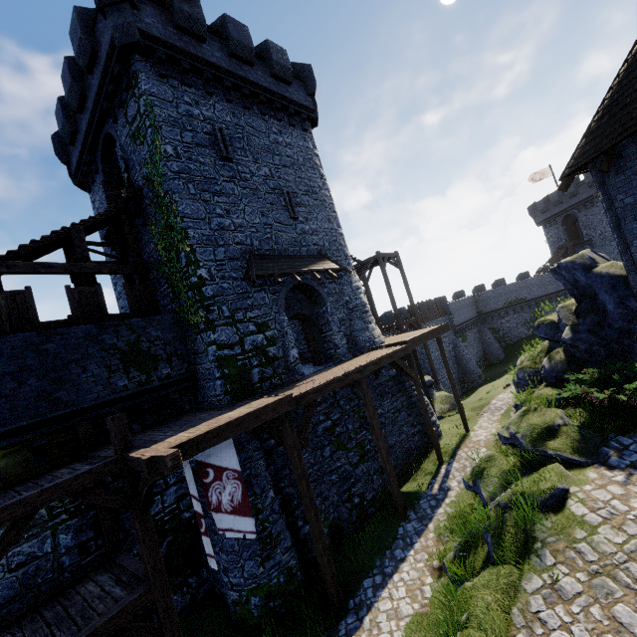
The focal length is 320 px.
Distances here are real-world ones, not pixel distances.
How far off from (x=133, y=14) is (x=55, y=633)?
18.9 meters

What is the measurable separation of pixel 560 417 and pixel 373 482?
7.50m

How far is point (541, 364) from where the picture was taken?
12.4 meters

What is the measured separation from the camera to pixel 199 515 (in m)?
7.10

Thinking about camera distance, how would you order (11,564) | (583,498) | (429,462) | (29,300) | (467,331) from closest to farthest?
1. (583,498)
2. (11,564)
3. (29,300)
4. (429,462)
5. (467,331)

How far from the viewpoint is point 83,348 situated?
10266 mm

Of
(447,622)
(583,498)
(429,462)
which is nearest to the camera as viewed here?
(447,622)

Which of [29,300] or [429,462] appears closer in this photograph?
[29,300]

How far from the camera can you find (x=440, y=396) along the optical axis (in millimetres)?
23828

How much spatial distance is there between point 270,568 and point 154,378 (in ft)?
23.8

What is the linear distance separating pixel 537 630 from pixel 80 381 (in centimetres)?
1243

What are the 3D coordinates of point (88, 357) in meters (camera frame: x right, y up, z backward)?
(-7.45, -1.27, -10.30)

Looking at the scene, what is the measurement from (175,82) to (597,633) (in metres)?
19.5

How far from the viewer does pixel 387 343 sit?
16.5 m

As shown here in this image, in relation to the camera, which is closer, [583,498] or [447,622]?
[447,622]

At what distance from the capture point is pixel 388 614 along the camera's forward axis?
8156 millimetres

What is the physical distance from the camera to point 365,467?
13.7m

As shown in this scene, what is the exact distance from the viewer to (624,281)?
11000 millimetres

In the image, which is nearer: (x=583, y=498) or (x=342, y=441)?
(x=583, y=498)

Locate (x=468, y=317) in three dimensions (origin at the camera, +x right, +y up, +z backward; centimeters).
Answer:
(1756, 18, -3734)

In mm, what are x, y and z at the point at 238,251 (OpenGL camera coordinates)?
(-3314, 2778, -13172)

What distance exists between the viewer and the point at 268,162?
15719 millimetres

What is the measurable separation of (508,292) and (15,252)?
1776 inches
